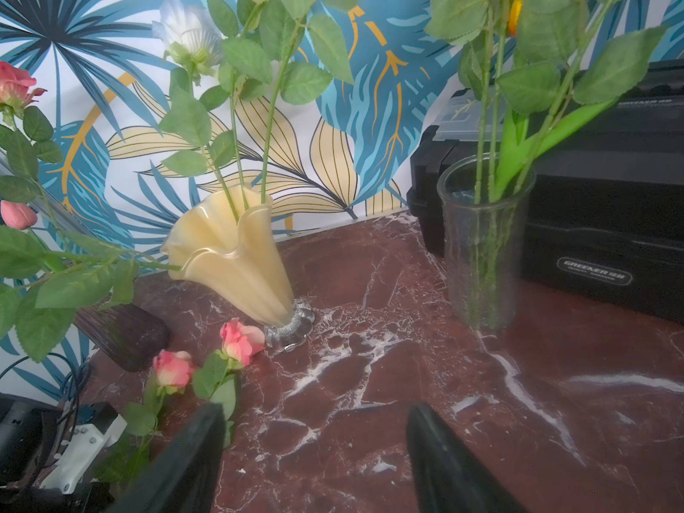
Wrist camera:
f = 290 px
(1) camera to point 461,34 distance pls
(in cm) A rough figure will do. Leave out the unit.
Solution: 26
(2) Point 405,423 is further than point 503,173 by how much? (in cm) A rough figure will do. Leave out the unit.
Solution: 6
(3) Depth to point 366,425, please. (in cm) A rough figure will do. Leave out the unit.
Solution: 36
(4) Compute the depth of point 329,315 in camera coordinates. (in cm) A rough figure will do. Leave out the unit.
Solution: 48
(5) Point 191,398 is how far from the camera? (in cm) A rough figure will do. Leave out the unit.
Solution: 45
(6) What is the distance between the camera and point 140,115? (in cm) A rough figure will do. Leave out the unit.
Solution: 50
